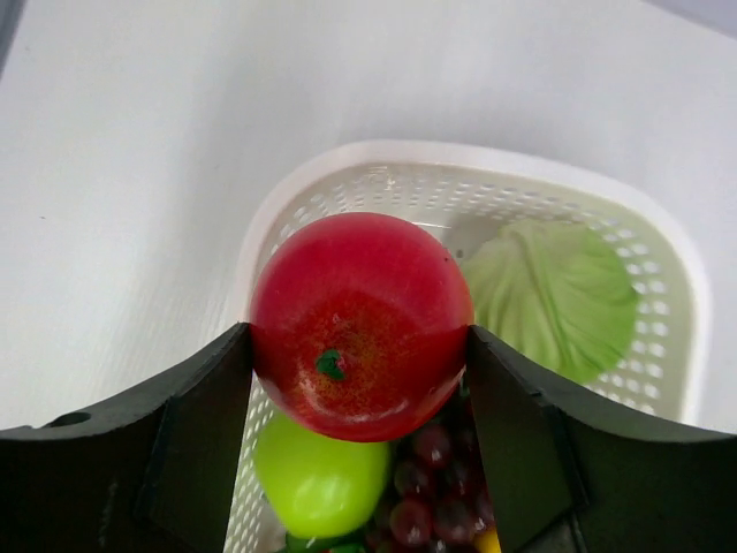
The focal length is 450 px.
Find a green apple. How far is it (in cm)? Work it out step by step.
Pixel: (317, 478)
Edge pixels: (255, 465), (378, 500)
Apparent span = √((378 − 255)² + (500 − 465)²) = 128 px
Physical span ≈ 6.9 cm
Depth = focal length × physical span / apparent span = 450 × 6.9 / 128 = 24.3 cm
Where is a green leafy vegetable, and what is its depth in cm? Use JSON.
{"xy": [553, 294], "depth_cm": 22.0}
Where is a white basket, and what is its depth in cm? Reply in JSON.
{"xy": [679, 300], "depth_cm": 22.9}
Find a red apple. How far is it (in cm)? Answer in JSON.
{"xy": [359, 325], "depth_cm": 12.2}
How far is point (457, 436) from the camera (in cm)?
23.6
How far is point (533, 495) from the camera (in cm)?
9.0
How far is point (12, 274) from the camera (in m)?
0.30
